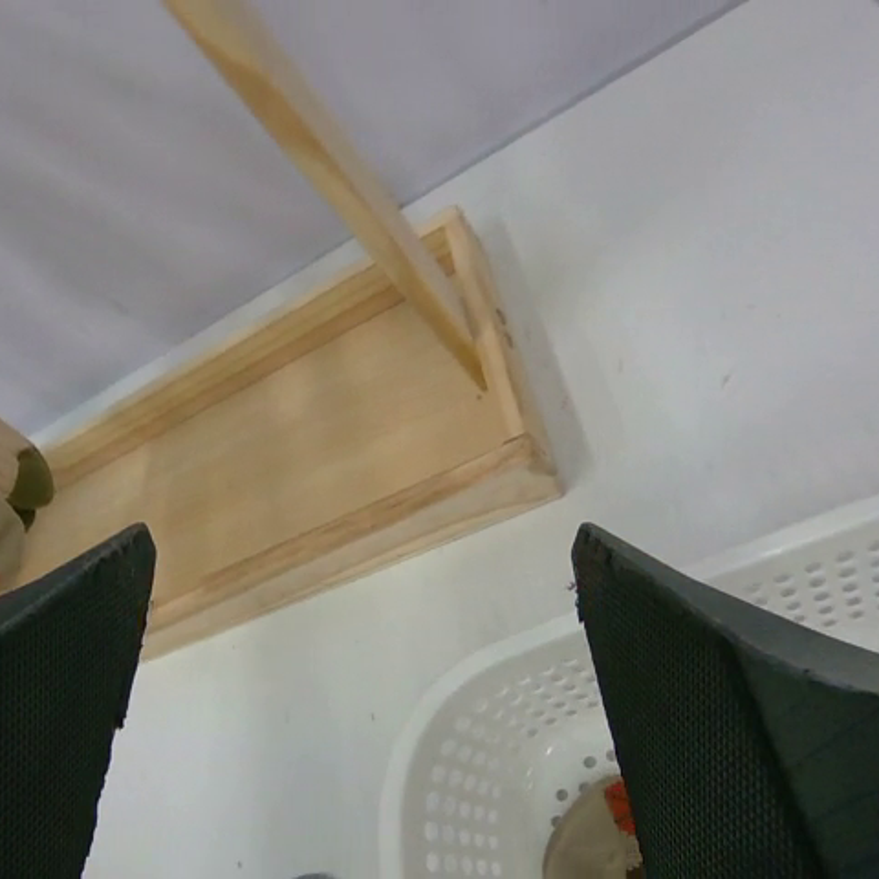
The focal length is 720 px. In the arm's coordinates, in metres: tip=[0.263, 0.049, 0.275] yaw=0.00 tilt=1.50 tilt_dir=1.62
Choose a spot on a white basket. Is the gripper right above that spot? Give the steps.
White basket: pixel (504, 742)
Going straight down, the gripper lands at: (673, 762)
Error right in the picture ≈ -0.068 m
Error up in the picture ≈ 0.012 m
Picture right, in the arm's axes = (cos(yaw), sin(yaw)) = (cos(0.00), sin(0.00)) = (1.000, 0.000)
Picture up, in the arm's axes = (-sin(yaw), cos(yaw)) = (0.000, 1.000)
Move = error right × picture right + error up × picture up = -0.068 × (1.000, 0.000) + 0.012 × (0.000, 1.000) = (-0.068, 0.012) m
New position = tip + move = (0.263, 0.049) + (-0.068, 0.012) = (0.195, 0.061) m
Distance to move = √((-0.068)² + 0.012²) = 0.069 m
Lined up (within 0.02 m)? 0.069 ≥ 0.02, so no
